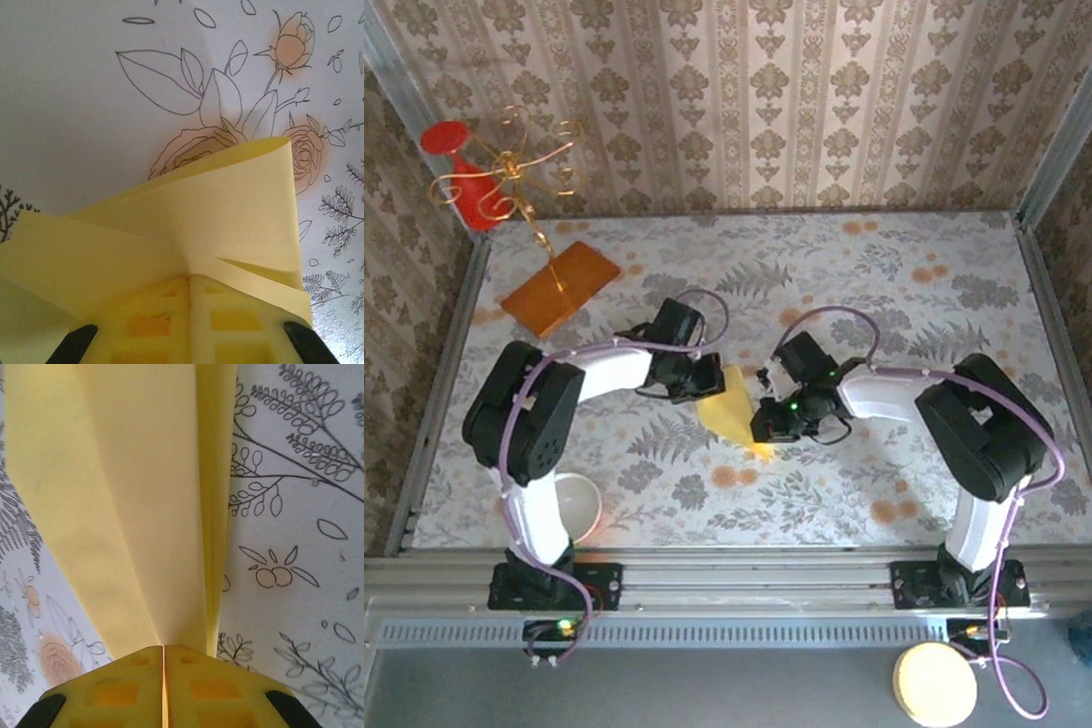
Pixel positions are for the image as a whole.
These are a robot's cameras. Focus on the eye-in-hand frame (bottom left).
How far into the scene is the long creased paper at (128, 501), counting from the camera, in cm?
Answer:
The long creased paper at (128, 501) is at a depth of 9.0 centimetres.
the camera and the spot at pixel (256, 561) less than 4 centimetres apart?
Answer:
no
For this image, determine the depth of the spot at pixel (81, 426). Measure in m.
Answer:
From the viewpoint of this photo, the spot at pixel (81, 426) is 0.093 metres away.
